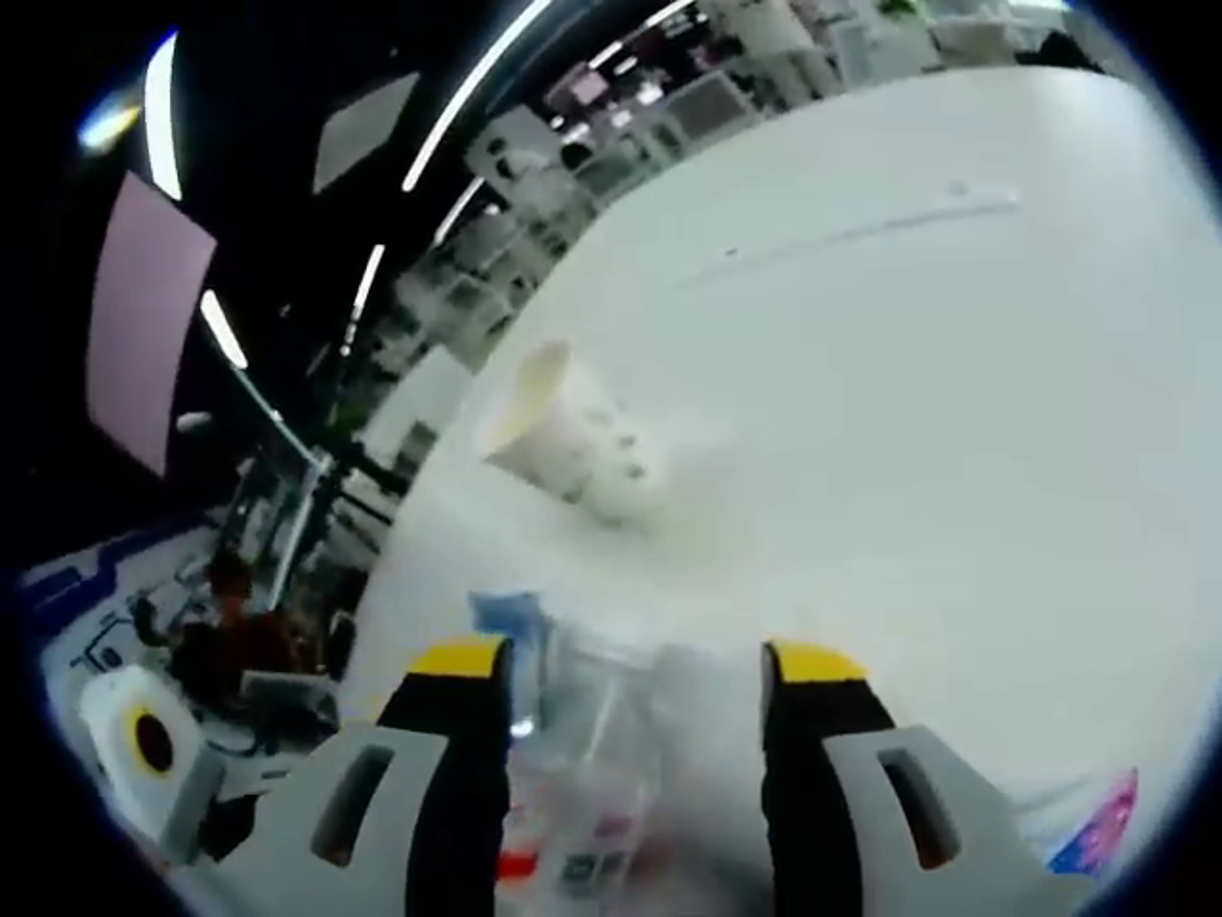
Jaw opening for the paper cup at (x=558, y=434)?
[A] 2 centimeters
[B] 3 centimeters
[C] 8 centimeters
[D] 5 centimeters
-> [D]
Looking at this picture, how long is the paper cup at (x=558, y=434)?
[A] 9 centimeters
[B] 5 centimeters
-> [A]
Find the depth of the paper cup at (x=558, y=434).
[A] 33 centimeters
[B] 66 centimeters
[C] 8 centimeters
[D] 16 centimeters
-> [D]
